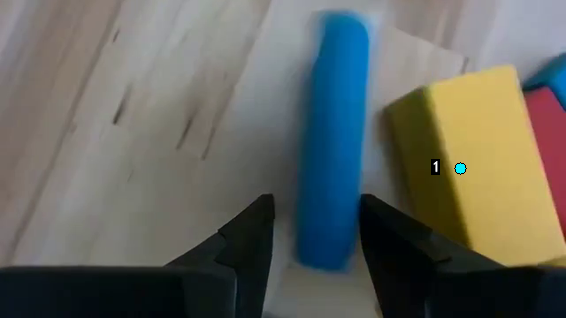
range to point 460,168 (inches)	3
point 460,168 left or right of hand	right
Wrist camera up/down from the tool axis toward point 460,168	up
